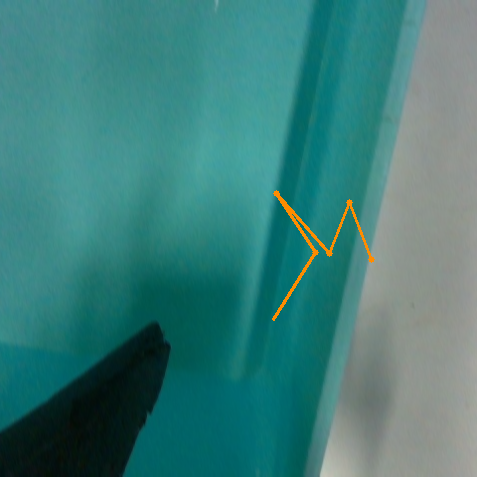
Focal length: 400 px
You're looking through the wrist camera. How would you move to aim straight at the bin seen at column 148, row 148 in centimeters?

8 left / 2 up

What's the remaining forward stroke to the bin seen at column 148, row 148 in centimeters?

10

